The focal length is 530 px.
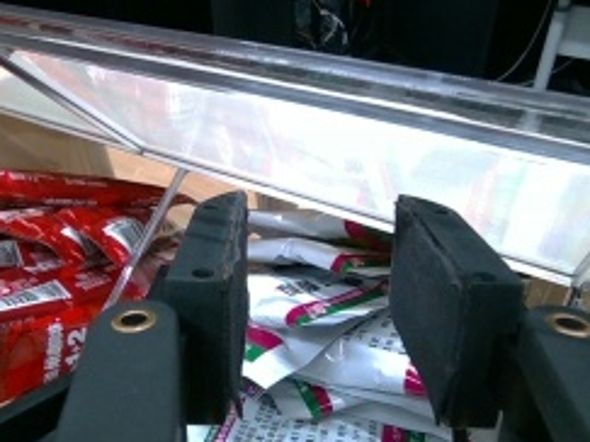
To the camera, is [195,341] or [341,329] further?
[341,329]

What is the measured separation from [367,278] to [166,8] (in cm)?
119.8

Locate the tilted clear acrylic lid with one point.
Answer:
(348, 137)

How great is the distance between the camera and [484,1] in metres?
1.44

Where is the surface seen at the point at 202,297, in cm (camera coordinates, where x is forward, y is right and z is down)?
(7.2, -1.3, 1.1)

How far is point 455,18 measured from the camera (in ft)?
5.21

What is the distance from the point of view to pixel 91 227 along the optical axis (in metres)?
0.17

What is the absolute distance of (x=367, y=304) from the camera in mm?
159

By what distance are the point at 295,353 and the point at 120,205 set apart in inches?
4.12

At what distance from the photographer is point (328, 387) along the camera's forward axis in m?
0.16

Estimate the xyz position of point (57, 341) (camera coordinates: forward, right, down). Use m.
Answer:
(0.163, -0.075, 0.038)

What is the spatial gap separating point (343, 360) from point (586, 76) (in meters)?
2.12

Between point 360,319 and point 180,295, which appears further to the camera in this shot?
point 360,319

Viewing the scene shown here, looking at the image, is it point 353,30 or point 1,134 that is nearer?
point 1,134

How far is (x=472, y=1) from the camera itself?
1489 mm

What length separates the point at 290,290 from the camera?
6.25 inches

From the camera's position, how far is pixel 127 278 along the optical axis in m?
0.18
